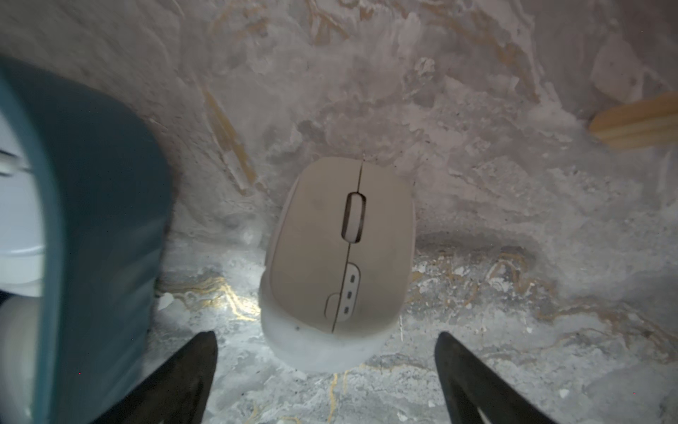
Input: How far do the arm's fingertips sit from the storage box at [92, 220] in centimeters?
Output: 9.0 centimeters
